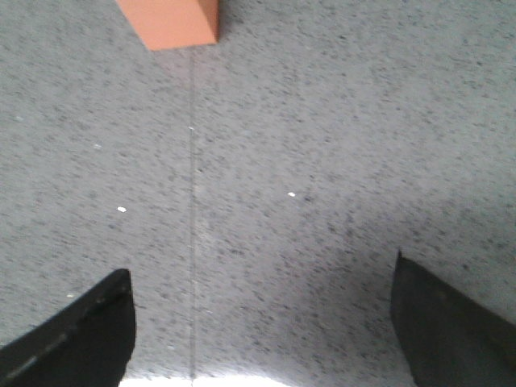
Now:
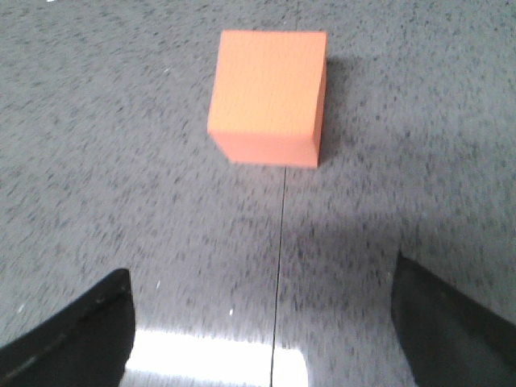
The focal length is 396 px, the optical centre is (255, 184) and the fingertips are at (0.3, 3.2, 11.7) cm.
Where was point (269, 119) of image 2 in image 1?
out of view
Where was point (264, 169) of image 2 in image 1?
[174, 51]
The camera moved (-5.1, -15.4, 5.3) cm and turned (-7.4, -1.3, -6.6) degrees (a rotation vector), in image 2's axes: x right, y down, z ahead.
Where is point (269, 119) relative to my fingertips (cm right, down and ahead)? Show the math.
Same point in image 1: out of view, so can't triangulate
Estimated depth ≈ 21.5 cm
Right of the camera = (x - centre x) × depth / focal length = (269 - 255) × 21.5 / 396 = 0.8 cm
Down from the camera = (y - centre y) × depth / focal length = (119 - 184) × 21.5 / 396 = -3.5 cm
Offset = (right, down, depth) - fingertips = (0.8, -3.5, 21.5) - (0.3, 3.2, 11.7) = (0.5, -6.7, 9.8) cm
If I closed now, would that point be between the fingertips? no
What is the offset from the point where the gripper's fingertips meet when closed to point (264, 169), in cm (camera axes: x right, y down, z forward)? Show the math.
Same point in image 1: (174, 51)
Lens distortion: small
Corrected for the turn = (174, 51) rotated by (7.4, 1.3, 6.6) degrees = (199, -17)
Shift in y = -17 - 169 = -186 px
Pixels from centre = -17 - 184 = -201 px
Depth = (focal length × move down - pixels from centre × move ahead) / shift = (396 × (-15.4) - (-201) × 5.3) / (-186) = (-6098.4 - (-1065.3)) / (-186) = -5033.1 / (-186) = 27.1 cm
Right of the camera = (x - centre x) × depth / focal length = (264 - 255) × 27.1 / 396 = 0.6 cm
Down from the camera = (y - centre y) × depth / focal length = (169 - 184) × 27.1 / 396 = -1.0 cm
Offset = (right, down, depth) - fingertips = (0.6, -1.0, 27.1) - (0.3, 3.2, 11.7) = (0.3, -4.2, 15.4) cm
If I closed now, would that point be between the fingertips? no
